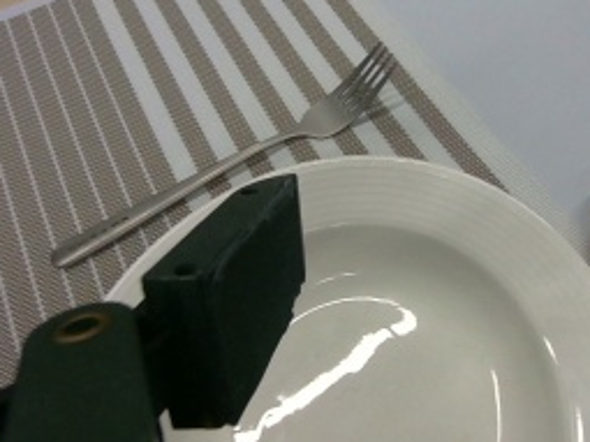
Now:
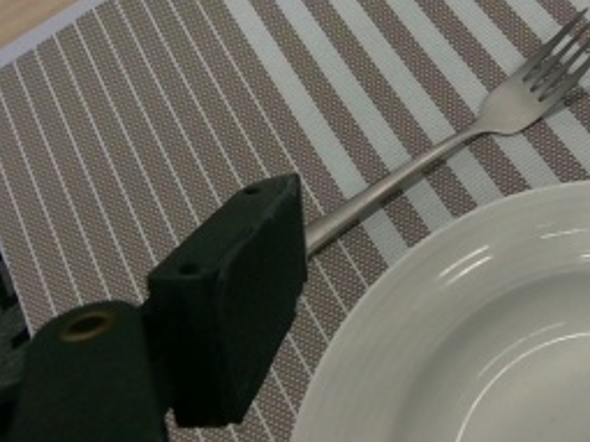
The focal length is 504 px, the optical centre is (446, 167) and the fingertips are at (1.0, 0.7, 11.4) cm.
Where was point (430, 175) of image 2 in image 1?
[252, 167]
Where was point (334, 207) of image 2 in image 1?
[166, 189]
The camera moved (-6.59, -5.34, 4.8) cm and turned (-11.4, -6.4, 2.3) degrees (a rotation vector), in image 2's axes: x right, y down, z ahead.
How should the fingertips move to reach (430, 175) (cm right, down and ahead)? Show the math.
Same point in image 1: (252, 167)
Lens distortion: small
With the camera's turn undone = (252, 167) rotated by (11.4, 6.4, -2.3) degrees = (310, 74)
Parallax in x = 310 - 430 = -120 px
Pixels from centre = 310 - 446 = -136 px
Depth = (focal length * move right - pixels from centre * move ahead) / parallax = (504 * (-6.59) - (-136) * 4.8) / (-120) = (-3321.36 - (-652.8)) / (-120) = -2668.56 / (-120) = 22.2 cm
Right of the camera = (x - centre x) * depth / focal length = (430 - 446) * 22.2 / 504 = -0.7 cm
Down from the camera = (y - centre y) * depth / focal length = (175 - 167) * 22.2 / 504 = 0.4 cm
From the fingertips = (right, down, depth) - fingertips = (-0.7, 0.4, 22.2) - (1.0, 0.7, 11.4) = (-1.7, -0.3, 10.8) cm
Between the fingers? no
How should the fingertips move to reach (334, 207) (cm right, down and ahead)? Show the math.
Same point in image 1: (166, 189)
Lens distortion: small
With the camera's turn undone = (166, 189) rotated by (11.4, 6.4, -2.3) degrees = (233, 99)
Parallax in y = 99 - 207 = -108 px
Pixels from centre = 99 - 167 = -68 px
Depth = (focal length * move down - pixels from centre * move ahead) / parallax = (504 * (-5.34) - (-68) * 4.8) / (-108) = (-2691.36 - (-326.4)) / (-108) = -2364.96 / (-108) = 21.9 cm
Right of the camera = (x - centre x) * depth / focal length = (334 - 446) * 21.9 / 504 = -4.9 cm
Down from the camera = (y - centre y) * depth / focal length = (207 - 167) * 21.9 / 504 = 1.7 cm
From the fingertips = (right, down, depth) - fingertips = (-4.9, 1.7, 21.9) - (1.0, 0.7, 11.4) = (-5.9, 1.0, 10.5) cm
Between the fingers? no
